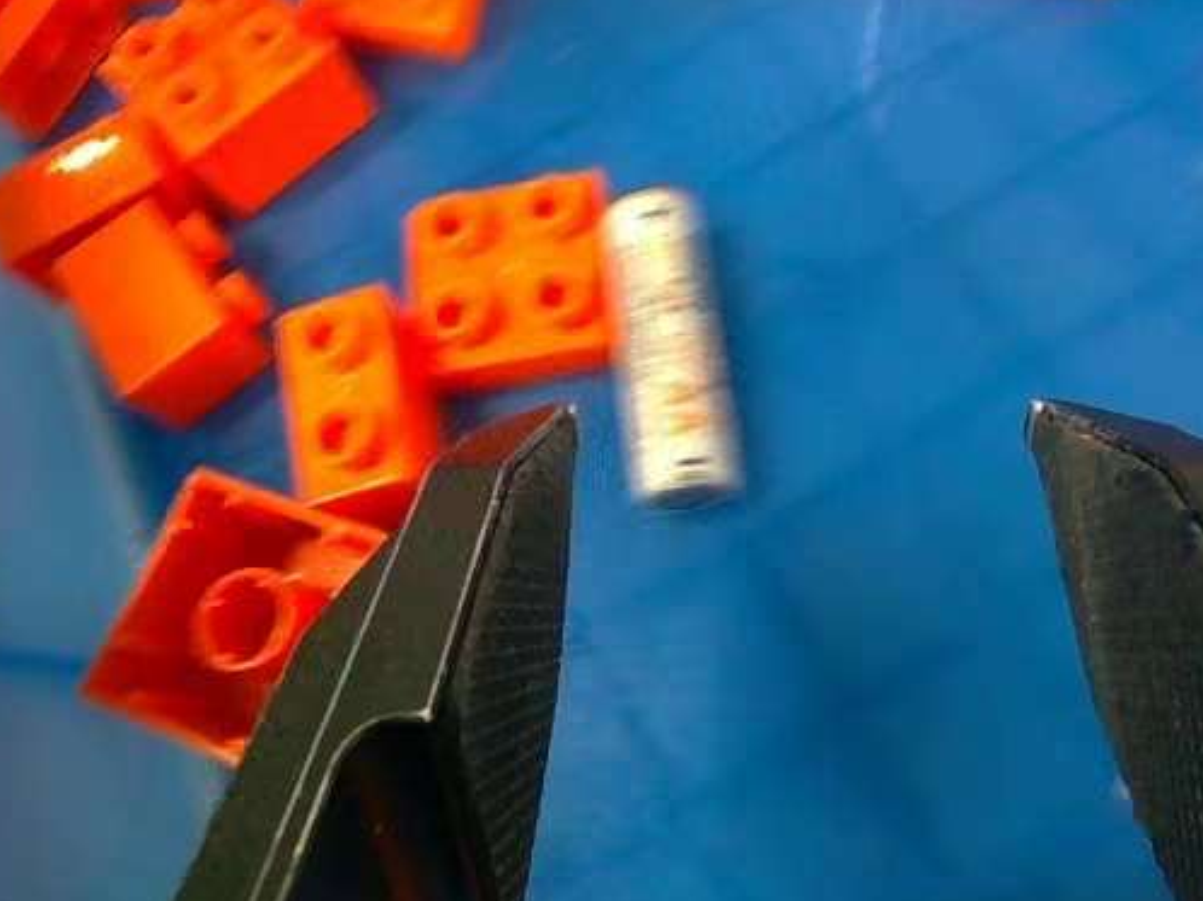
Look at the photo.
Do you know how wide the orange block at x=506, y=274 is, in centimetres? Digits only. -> 3.2
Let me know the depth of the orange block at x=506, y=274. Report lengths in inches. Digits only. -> 6.0
